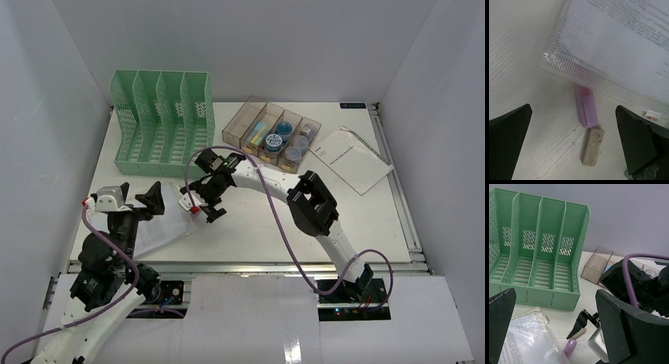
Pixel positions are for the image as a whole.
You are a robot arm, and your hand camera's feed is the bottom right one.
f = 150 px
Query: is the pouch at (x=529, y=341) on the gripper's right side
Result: no
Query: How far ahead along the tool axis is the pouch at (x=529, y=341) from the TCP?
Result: Roughly 31 mm.
